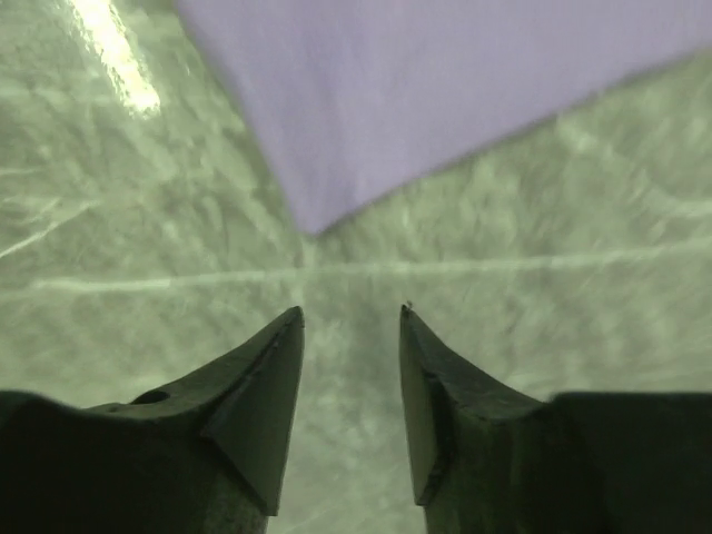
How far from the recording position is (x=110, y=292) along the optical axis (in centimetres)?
19.7

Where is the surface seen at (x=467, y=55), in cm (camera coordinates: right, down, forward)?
(4.3, -8.8, 18.3)

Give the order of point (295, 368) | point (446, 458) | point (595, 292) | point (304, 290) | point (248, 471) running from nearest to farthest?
point (446, 458)
point (248, 471)
point (295, 368)
point (304, 290)
point (595, 292)

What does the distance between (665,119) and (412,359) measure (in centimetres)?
18.3

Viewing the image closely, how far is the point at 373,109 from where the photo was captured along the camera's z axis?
0.611 ft

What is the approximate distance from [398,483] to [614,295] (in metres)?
0.160

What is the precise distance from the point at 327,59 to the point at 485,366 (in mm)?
170

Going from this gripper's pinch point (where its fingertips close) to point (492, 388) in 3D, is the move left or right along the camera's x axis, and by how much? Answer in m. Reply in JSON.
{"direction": "right", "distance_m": 0.029}

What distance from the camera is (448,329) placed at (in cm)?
22.5

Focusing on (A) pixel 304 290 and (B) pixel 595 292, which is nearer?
(A) pixel 304 290

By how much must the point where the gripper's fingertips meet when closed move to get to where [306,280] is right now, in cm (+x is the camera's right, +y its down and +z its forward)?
(-2.2, -1.1, 5.8)

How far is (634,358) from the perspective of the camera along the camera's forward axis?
0.809ft

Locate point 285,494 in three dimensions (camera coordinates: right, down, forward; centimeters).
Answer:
(-4.5, 13.0, 24.6)

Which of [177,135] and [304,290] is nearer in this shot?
[177,135]

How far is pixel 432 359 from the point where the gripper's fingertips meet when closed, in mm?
54

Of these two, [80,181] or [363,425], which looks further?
[363,425]

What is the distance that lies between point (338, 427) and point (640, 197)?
195 mm

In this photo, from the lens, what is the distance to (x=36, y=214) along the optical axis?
0.182m

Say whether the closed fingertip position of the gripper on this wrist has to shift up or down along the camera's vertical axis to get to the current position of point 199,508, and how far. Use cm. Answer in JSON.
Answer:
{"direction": "down", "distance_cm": 2.0}

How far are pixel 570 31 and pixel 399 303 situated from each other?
142 millimetres

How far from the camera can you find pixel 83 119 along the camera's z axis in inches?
6.83

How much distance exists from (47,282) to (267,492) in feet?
0.509

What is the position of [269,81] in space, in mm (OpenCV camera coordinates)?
(-39, -75, 178)

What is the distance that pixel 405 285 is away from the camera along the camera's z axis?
0.214m

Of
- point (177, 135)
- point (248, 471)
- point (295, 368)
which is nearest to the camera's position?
point (248, 471)

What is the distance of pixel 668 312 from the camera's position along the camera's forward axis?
23.9 cm

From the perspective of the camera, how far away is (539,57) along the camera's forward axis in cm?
18.7
